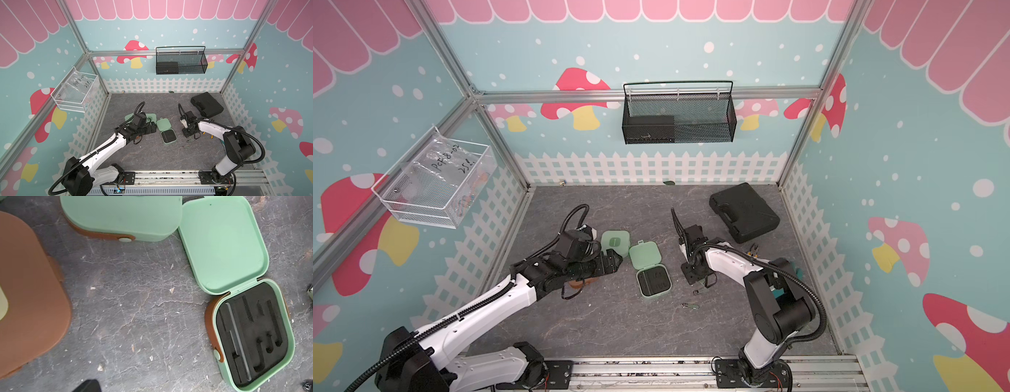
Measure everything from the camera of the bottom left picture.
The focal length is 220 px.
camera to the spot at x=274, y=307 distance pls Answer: 10.4 inches
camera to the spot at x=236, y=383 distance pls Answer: 9.8 inches
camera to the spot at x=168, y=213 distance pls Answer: 8.3 inches
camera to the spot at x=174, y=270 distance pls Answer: 9.5 inches
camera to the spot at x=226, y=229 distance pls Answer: 10.2 inches
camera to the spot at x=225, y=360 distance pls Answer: 9.4 inches
